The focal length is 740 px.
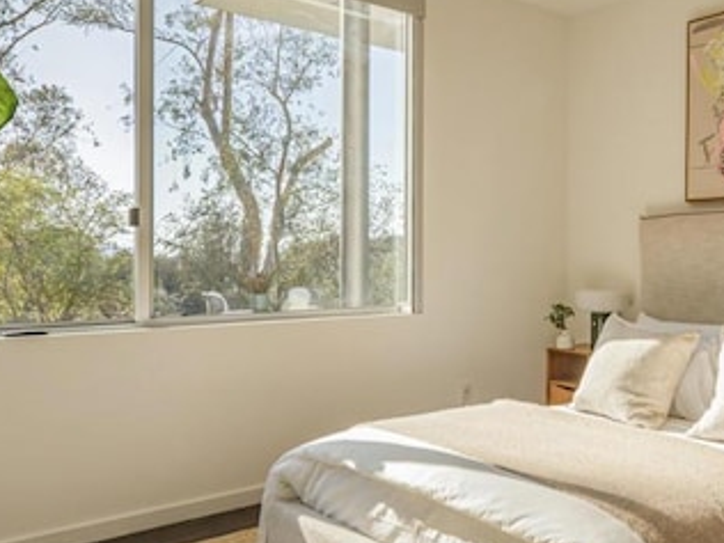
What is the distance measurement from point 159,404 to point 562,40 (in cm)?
327

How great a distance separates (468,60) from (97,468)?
111 inches

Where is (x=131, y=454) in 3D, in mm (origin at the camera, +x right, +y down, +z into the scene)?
(-945, 750, 3186)

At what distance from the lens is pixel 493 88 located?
168 inches

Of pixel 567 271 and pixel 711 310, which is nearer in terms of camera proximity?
pixel 711 310

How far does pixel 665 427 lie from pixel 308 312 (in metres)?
1.75

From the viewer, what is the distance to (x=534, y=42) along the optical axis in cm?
445

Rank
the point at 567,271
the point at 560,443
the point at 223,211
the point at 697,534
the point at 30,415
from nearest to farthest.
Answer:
the point at 697,534 < the point at 560,443 < the point at 30,415 < the point at 223,211 < the point at 567,271

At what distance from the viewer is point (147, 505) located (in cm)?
325

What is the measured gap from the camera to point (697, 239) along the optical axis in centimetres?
370

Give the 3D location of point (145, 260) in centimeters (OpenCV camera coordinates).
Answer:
(-92, -6, 323)

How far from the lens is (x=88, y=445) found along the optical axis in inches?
121

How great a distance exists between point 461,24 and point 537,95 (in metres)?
0.71

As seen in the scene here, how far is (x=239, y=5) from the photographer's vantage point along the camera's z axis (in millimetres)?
3463

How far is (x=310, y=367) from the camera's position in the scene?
12.0 ft

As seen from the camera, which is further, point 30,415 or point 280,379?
point 280,379

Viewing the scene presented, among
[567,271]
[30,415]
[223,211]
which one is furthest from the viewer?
[567,271]

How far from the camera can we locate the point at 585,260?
14.9 feet

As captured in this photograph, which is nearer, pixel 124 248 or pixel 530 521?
pixel 530 521

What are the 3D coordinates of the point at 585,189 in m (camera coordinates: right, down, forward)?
(1.41, -0.52, 4.53)

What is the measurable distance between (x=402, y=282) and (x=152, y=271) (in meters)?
1.40

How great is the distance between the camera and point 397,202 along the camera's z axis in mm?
4037

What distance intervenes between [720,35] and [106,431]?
3505mm
